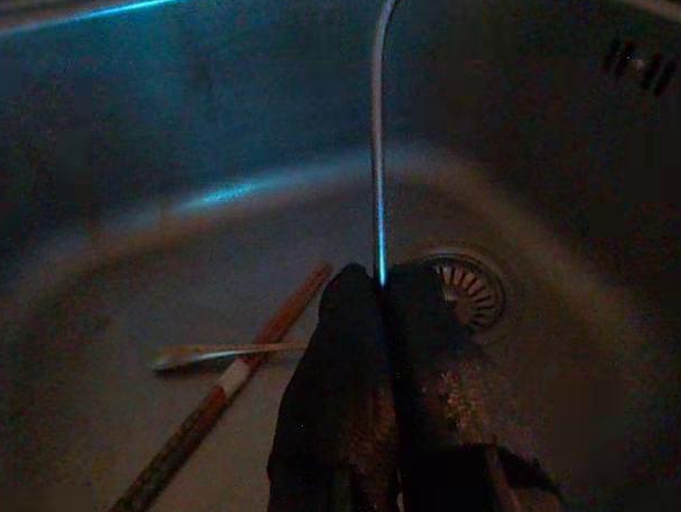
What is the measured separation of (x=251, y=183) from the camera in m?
0.403

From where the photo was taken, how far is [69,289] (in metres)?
0.348

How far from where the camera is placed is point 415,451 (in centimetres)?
6.0

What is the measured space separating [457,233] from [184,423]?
26.3 cm

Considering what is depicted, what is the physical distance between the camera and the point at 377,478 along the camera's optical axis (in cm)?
5.7

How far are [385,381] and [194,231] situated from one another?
0.347 m

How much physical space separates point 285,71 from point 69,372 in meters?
0.270

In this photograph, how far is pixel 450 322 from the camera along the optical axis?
0.075 metres

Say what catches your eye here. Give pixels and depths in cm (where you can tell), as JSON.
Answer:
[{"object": "chopstick", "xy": [213, 404], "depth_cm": 29.5}, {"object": "utensil", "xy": [378, 133]}]

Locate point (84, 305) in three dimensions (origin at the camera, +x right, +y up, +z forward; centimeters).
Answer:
(-19.5, -3.8, 34.3)

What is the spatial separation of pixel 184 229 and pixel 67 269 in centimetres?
9.3

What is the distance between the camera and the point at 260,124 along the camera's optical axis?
376mm

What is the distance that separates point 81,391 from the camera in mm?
304

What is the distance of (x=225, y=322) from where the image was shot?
0.340 m

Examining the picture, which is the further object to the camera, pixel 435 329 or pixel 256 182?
pixel 256 182

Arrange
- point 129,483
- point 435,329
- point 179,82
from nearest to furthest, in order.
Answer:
point 435,329 < point 129,483 < point 179,82

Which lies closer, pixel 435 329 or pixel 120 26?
pixel 435 329

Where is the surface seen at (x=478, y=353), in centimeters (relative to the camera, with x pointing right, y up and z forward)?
(2.1, -1.5, 6.8)
